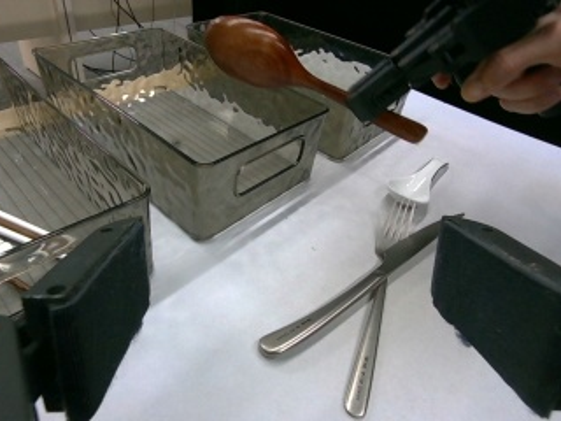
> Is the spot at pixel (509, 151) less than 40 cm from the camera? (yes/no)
No.
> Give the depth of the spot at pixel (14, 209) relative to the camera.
The spot at pixel (14, 209) lies at roughly 29.6 cm from the camera.
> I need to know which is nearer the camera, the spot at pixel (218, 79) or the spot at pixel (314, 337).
Between the spot at pixel (218, 79) and the spot at pixel (314, 337), the one more in the foreground is the spot at pixel (314, 337).
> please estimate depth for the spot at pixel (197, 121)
The camera is separated from the spot at pixel (197, 121) by 44.0 cm.
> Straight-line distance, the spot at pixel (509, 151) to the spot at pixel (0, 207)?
The direct distance between the spot at pixel (509, 151) and the spot at pixel (0, 207) works out to 56.6 cm.
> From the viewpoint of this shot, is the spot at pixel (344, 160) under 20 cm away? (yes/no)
No.
